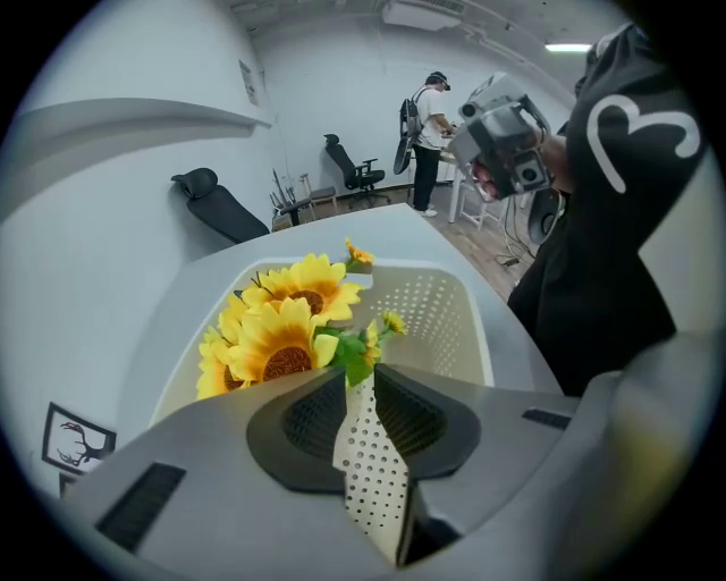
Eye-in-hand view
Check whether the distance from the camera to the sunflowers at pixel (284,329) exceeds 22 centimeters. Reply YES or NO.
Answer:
NO.
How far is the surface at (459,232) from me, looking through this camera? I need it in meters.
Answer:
1.745 meters.
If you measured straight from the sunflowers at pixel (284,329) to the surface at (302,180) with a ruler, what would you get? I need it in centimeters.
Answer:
223.4 centimeters.
